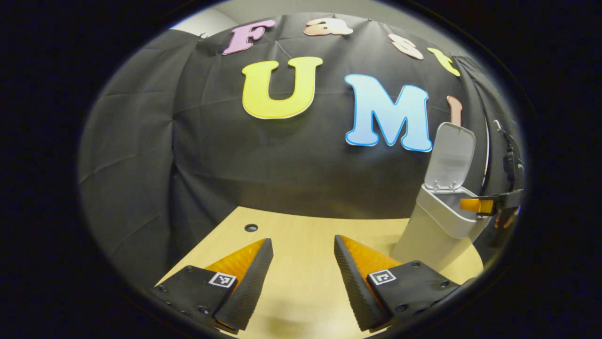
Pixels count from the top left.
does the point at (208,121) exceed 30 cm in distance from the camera Yes
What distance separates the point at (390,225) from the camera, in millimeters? 559 mm
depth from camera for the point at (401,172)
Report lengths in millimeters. 509 mm
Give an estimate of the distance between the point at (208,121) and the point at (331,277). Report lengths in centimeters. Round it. 86 cm
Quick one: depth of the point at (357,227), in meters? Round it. 0.57 m
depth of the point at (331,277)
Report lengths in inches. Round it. 13 in
